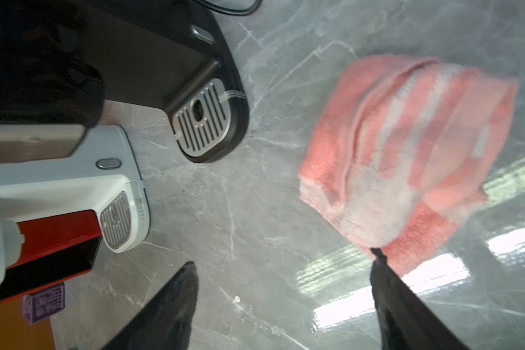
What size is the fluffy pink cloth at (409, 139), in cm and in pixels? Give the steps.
Physical size ≈ 12.9 cm
Endpoints: (368, 248), (440, 61)
Apparent size = sqrt((440 - 368)^2 + (248 - 61)^2) = 200 px
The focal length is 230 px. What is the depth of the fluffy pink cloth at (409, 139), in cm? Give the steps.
Depth = focal length * physical size / apparent size = 230 * 12.9 / 200 = 14.8 cm
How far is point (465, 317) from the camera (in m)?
0.19
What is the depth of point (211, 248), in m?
0.32
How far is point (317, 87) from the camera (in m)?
0.25
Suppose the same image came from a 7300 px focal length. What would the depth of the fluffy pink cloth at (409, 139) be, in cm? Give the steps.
Depth = focal length * physical size / apparent size = 7300 * 12.9 / 200 = 470.9 cm
